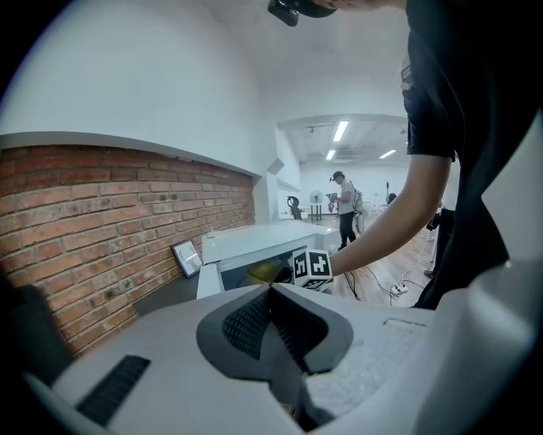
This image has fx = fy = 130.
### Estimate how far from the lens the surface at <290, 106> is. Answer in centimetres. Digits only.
132.4

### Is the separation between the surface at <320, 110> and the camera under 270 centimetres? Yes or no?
Yes.

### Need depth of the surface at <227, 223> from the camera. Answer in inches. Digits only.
43.0

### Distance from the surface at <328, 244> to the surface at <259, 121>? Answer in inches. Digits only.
66.2

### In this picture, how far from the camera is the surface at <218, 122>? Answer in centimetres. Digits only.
72.7

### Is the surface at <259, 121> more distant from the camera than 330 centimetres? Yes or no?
No.

